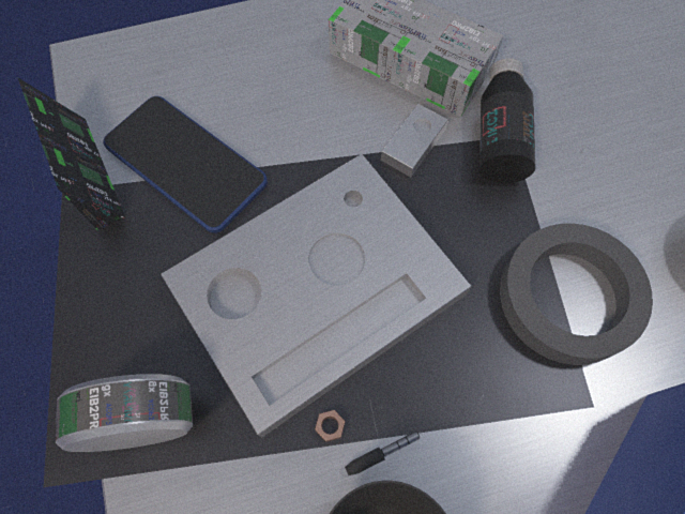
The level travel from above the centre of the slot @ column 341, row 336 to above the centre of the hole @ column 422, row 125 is 208 millimeters.
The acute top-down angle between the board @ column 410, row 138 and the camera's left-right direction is 56°.
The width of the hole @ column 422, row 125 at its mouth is 16 millimeters.
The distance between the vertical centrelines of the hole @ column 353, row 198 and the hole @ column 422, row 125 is 100 millimeters.
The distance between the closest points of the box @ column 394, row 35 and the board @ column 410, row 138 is 18 millimeters.
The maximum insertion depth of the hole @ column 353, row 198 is 11 millimeters.
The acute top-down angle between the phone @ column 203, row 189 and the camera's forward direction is 50°.
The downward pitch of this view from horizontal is 67°.
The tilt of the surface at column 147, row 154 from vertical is 90°.
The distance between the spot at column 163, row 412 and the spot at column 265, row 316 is 106 millimeters.
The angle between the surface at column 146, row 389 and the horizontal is 35°.
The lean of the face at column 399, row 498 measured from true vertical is 16°.
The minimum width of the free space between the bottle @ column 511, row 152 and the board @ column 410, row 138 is 28 millimeters.
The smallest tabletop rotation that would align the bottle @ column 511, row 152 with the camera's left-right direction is 84°.
